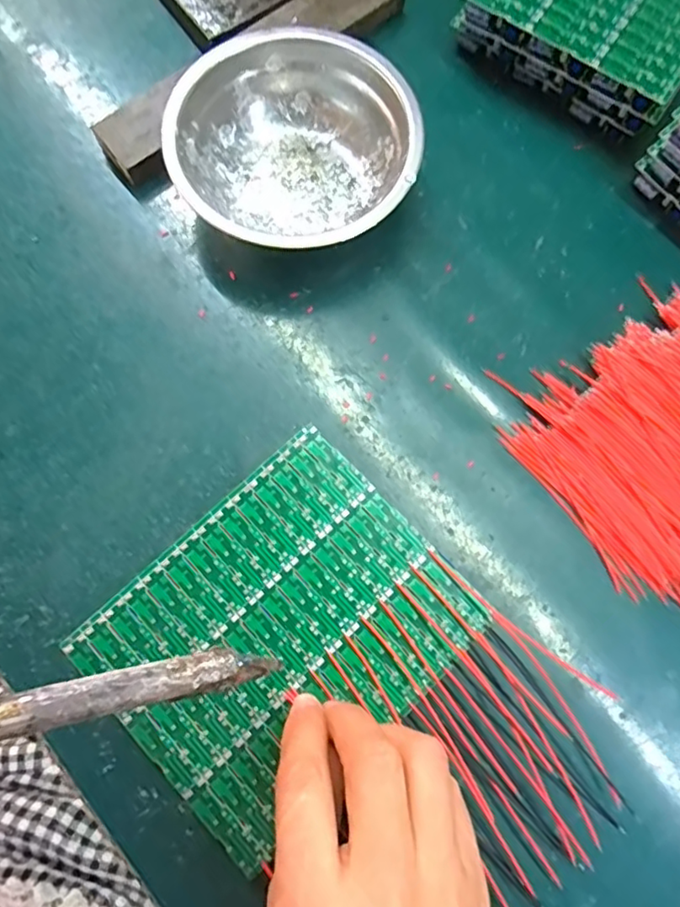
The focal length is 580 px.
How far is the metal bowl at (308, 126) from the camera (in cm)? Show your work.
Endpoints: (160, 139), (424, 139)
Physical size ≈ 14.1 cm
Size in the image = 424 - 160 = 264 px
Depth = focal length * physical size / size in the image = 580 * 14.1 / 264 = 31.0 cm
